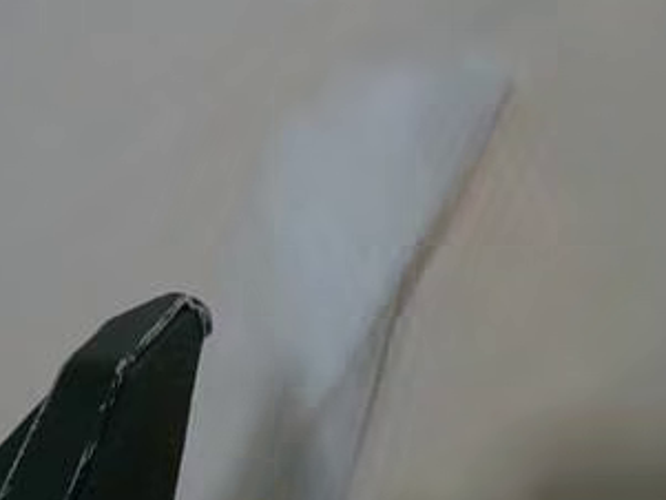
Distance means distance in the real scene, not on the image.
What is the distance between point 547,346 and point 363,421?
0.033 metres

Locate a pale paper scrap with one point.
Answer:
(350, 200)

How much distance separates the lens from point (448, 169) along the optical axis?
0.162 metres

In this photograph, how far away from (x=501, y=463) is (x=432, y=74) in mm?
77

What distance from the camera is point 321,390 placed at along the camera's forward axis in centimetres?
15.5

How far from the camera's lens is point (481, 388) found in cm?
14.2

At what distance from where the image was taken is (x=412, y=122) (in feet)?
0.559

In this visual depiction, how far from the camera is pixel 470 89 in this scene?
0.168 metres

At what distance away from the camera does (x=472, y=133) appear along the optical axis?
16.3cm

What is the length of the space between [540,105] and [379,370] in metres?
0.055

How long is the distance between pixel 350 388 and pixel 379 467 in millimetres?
15

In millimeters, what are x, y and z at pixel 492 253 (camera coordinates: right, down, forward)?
(27, 1, 151)

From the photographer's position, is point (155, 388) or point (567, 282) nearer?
point (155, 388)

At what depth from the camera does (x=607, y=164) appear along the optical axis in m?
0.148

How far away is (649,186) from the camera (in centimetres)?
14.2

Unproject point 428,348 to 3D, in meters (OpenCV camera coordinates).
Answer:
(0.016, 0.016, 0.149)
